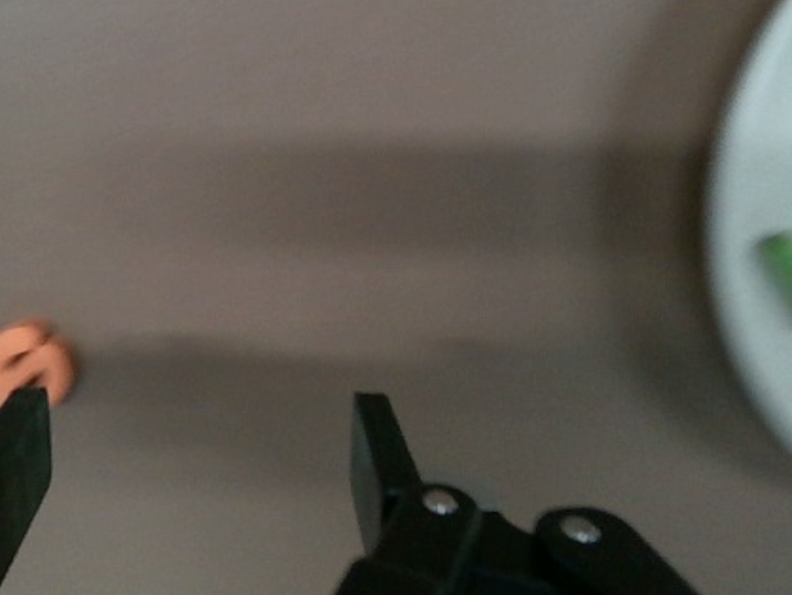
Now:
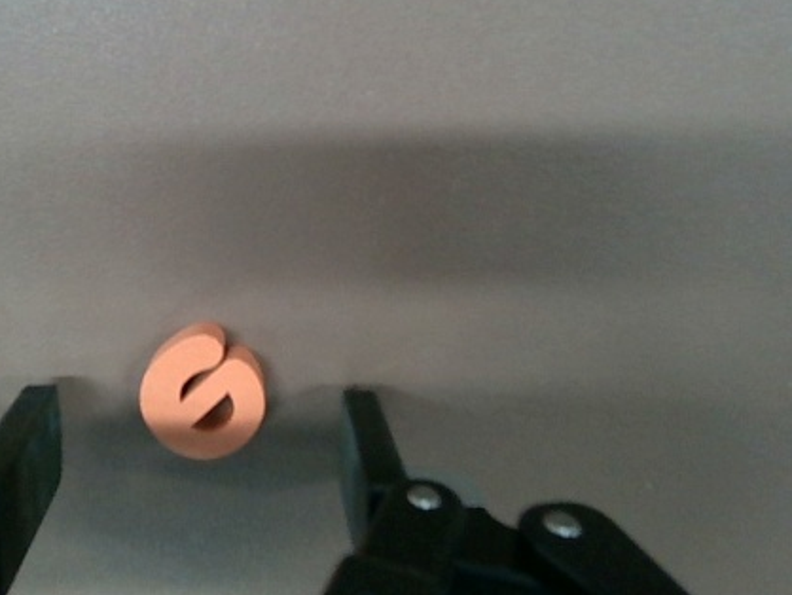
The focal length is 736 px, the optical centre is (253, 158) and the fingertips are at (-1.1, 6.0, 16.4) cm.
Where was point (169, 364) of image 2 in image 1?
out of view
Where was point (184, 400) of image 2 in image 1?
[9, 372]
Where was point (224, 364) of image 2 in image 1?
[41, 348]
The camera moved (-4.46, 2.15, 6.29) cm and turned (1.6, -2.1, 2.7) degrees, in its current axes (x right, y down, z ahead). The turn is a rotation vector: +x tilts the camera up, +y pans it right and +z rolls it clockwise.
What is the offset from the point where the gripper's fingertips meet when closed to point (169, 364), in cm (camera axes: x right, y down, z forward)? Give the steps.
Same point in image 1: out of view, so can't triangulate
Estimated depth ≈ 14.9 cm
Right of the camera = (x - centre x) * depth / focal length = (169 - 253) * 14.9 / 736 = -1.7 cm
Down from the camera = (y - centre y) * depth / focal length = (364 - 158) * 14.9 / 736 = 4.2 cm
From the fingertips = (right, down, depth) - fingertips = (-1.7, 4.2, 14.9) - (-1.1, 6.0, 16.4) = (-0.6, -1.8, -1.5) cm
Between the fingers? no
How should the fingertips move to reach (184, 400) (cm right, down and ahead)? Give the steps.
Same point in image 1: (9, 372)
Lens distortion: small
Corrected for the turn = (9, 372) rotated by (-1.6, 2.1, -2.7) degrees = (47, 403)
Parallax in x = 47 - 184 = -137 px
Pixels from centre = 47 - 253 = -206 px
Depth = (focal length * move right - pixels from centre * move ahead) / parallax = (736 * (-4.46) - (-206) * 6.29) / (-137) = (-3282.56 - (-1295.74)) / (-137) = -1986.82 / (-137) = 14.5 cm
Right of the camera = (x - centre x) * depth / focal length = (184 - 253) * 14.5 / 736 = -1.4 cm
Down from the camera = (y - centre y) * depth / focal length = (400 - 158) * 14.5 / 736 = 4.8 cm
From the fingertips = (right, down, depth) - fingertips = (-1.4, 4.8, 14.5) - (-1.1, 6.0, 16.4) = (-0.3, -1.2, -1.9) cm
Between the fingers? maybe
